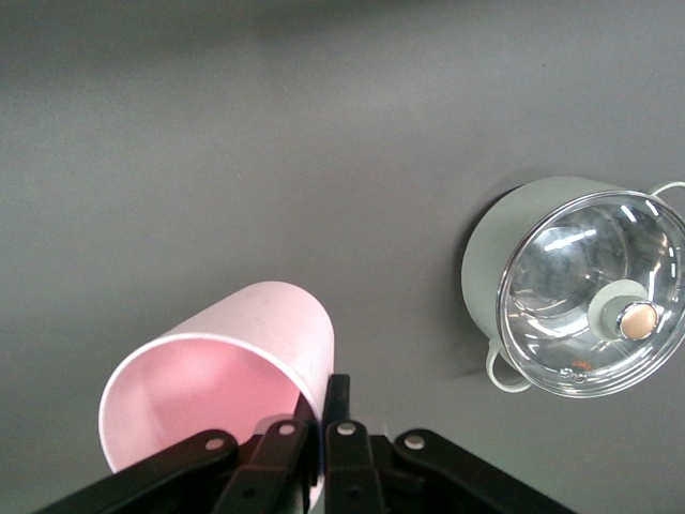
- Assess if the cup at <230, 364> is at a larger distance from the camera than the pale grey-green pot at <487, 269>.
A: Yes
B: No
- B
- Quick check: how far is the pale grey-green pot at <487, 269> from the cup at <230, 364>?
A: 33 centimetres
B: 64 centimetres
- A
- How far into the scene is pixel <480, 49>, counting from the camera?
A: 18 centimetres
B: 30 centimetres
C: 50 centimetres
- C
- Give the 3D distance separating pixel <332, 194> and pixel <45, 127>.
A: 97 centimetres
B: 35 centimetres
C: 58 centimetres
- B
